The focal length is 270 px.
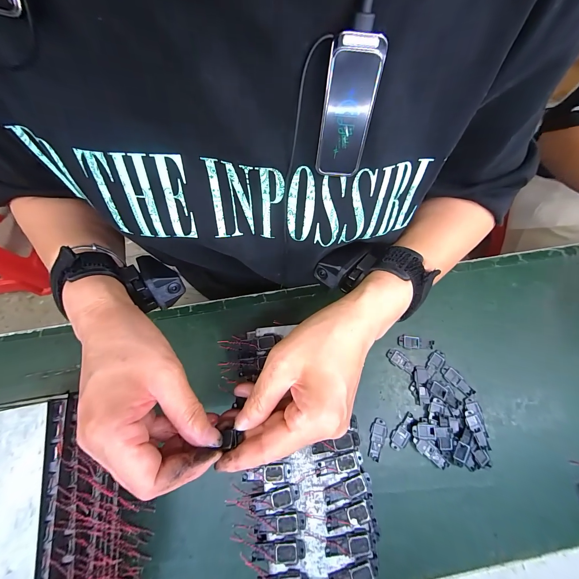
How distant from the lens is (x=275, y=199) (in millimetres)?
194

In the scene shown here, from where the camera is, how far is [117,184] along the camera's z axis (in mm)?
182

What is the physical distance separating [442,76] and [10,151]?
0.303m

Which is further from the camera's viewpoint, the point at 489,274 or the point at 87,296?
the point at 489,274

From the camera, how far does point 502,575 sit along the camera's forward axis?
9.98 inches

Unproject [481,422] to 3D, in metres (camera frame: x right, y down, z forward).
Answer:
(0.204, 0.142, 0.289)

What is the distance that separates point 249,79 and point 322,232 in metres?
0.105

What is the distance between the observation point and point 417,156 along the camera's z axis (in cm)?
19.0

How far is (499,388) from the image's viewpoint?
0.301 meters

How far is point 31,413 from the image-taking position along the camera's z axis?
21.4 cm

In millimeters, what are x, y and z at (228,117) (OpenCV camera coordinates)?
(-33, -95, 150)

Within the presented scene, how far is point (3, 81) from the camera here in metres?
0.151

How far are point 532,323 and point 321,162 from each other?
0.333 m

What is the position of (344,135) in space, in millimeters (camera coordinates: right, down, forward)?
(31, -87, 154)

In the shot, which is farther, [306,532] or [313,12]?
[306,532]

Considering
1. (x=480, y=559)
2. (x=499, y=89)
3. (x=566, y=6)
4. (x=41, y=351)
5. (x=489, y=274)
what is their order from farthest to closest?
(x=489, y=274)
(x=41, y=351)
(x=480, y=559)
(x=499, y=89)
(x=566, y=6)

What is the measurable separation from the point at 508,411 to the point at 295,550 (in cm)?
25.6

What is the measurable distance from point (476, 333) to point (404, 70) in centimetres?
29.0

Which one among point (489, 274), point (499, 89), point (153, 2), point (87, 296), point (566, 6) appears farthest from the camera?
point (489, 274)

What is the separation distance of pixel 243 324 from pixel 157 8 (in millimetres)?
266

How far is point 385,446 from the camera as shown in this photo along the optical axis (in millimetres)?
284

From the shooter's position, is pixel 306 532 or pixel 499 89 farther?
pixel 306 532

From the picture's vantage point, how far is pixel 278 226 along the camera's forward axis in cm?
21.1
